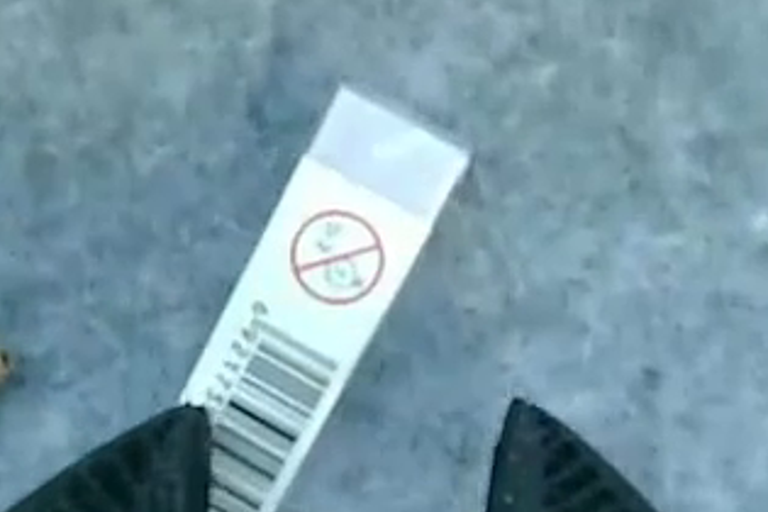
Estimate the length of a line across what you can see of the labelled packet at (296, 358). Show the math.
Actual size: about 1.5 cm
Edges: (221, 317), (345, 385)
Size in the image = sqrt((345 - 221)^2 + (385 - 317)^2) = 141 px
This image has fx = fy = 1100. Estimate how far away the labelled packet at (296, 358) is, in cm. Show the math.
Depth = focal length * actual size / size in the image = 1100 * 1.5 / 141 = 11.7 cm
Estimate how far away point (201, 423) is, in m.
0.12
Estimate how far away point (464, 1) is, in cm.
12.4
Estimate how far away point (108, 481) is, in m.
0.11
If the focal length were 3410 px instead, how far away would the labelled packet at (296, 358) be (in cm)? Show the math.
Depth = focal length * actual size / size in the image = 3410 * 1.5 / 141 = 36.3 cm
